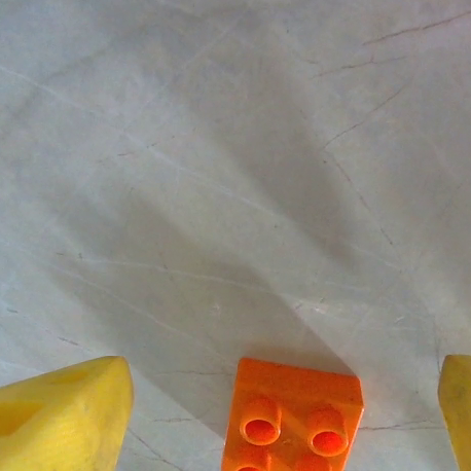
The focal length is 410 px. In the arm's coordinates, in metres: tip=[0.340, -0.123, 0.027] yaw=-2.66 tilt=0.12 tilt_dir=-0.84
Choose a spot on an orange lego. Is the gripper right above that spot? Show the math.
Orange lego: pixel (293, 414)
Where the gripper would land: (284, 356)
Error right in the image ≈ 0.002 m
Error up in the image ≈ -0.010 m
Image right, in the arm's axes = (cos(yaw), sin(yaw)) = (cos(-2.66), sin(-2.66)) = (-0.886, -0.463)
Image up, in the arm's axes = (-sin(yaw), cos(yaw)) = (0.463, -0.886)
Move = error right × image right + error up × image up = 0.002 × (-0.886, -0.463) + (-0.010) × (0.463, -0.886) = (-0.006, 0.008) m
New position = tip + move = (0.340, -0.123) + (-0.006, 0.008) = (0.334, -0.115) m
Distance to move = √((-0.006)² + 0.008²) = 0.010 m
Lined up (within 0.02 m)? 0.010 < 0.02, so yes
